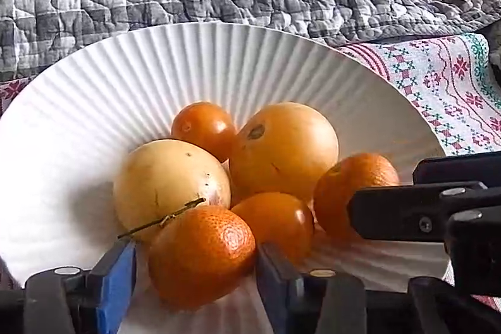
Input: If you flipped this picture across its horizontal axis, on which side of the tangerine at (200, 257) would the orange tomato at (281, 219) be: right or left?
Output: right
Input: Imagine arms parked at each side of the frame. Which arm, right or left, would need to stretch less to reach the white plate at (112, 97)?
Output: left
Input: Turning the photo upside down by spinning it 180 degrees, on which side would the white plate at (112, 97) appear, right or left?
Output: right
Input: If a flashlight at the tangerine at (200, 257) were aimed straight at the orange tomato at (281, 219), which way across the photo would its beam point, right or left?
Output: right
